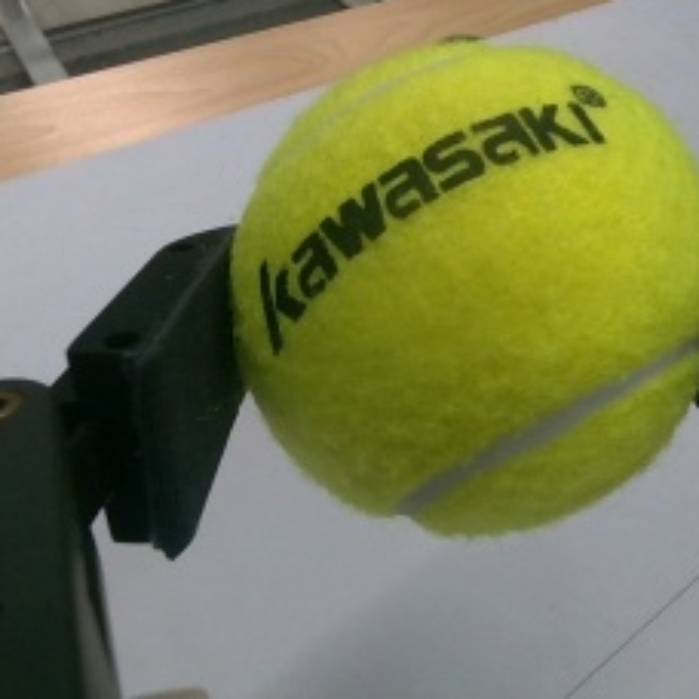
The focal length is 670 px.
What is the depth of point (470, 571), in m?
0.213
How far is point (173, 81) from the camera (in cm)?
39.4
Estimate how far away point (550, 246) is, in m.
0.060
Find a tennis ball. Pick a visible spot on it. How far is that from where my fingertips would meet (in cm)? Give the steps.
Where the fingertips would meet: at (452, 302), depth ≈ 10.8 cm
Tennis ball: at (479, 262), depth ≈ 6.0 cm
Forward = object depth - fingertip depth = 6.0 - 10.8 = -4.8 cm
Right of the fingertips ≈ 0.0 cm
Down from the fingertips ≈ -0.2 cm
Total distance = sqrt(forward^2 + right^2 + down^2) = sqrt((-4.8)^2 + 0.0^2 + (-0.2)^2) = 4.8 cm
